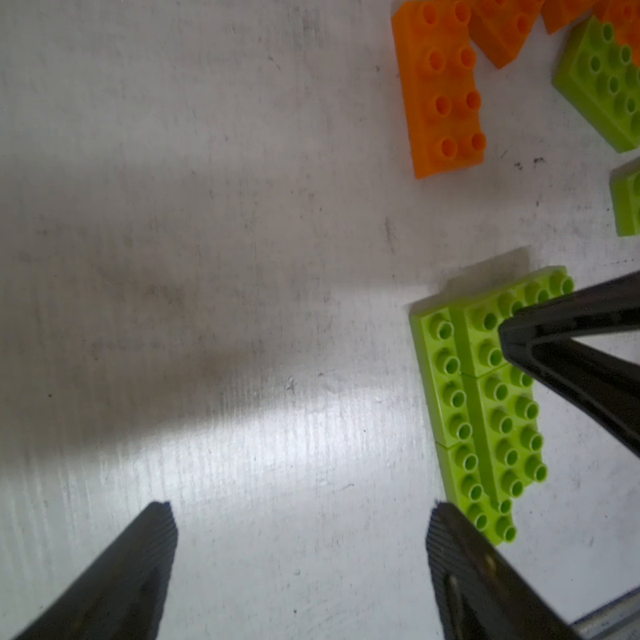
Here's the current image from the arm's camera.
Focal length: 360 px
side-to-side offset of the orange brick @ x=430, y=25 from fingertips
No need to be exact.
right: 51 millimetres
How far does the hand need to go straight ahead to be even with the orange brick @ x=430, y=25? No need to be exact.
roughly 113 millimetres
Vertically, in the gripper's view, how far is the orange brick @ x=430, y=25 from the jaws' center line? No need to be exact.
up: 121 millimetres
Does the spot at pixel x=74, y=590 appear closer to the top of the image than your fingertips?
no
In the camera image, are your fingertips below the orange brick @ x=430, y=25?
yes
